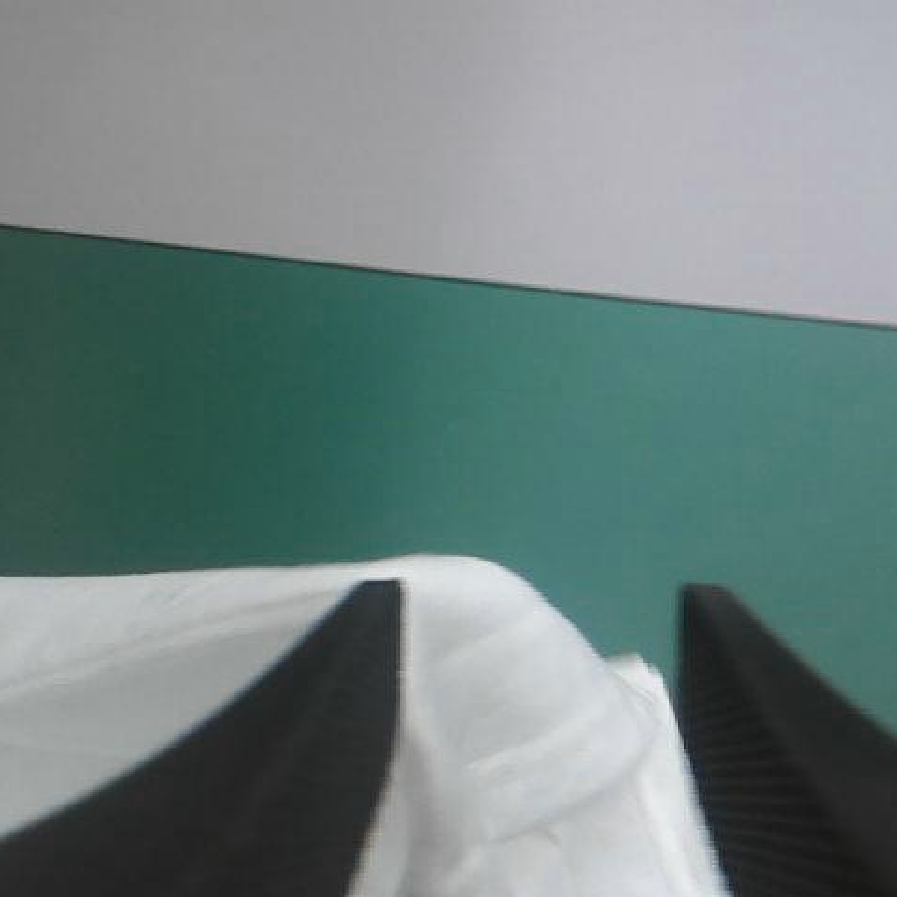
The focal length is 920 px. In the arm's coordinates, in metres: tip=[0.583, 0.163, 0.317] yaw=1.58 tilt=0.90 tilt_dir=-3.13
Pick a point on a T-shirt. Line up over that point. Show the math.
T-shirt: pixel (496, 731)
Where the gripper would land: (530, 827)
Error right in the image ≈ -0.013 m
Error up in the image ≈ 0.029 m
Image right, in the arm's axes = (cos(yaw), sin(yaw)) = (cos(1.58), sin(1.58)) = (-0.009, 1.000)
Image up, in the arm's axes = (-sin(yaw), cos(yaw)) = (-1.000, -0.009)
Move = error right × image right + error up × image up = -0.013 × (-0.009, 1.000) + 0.029 × (-1.000, -0.009) = (-0.029, -0.013) m
Goal = tip + move = (0.583, 0.163) + (-0.029, -0.013) = (0.554, 0.150) m
Length of the move = √((-0.029)² + (-0.013)²) = 0.032 m
Lined up already (within 0.02 m)? 0.032 ≥ 0.02, so no
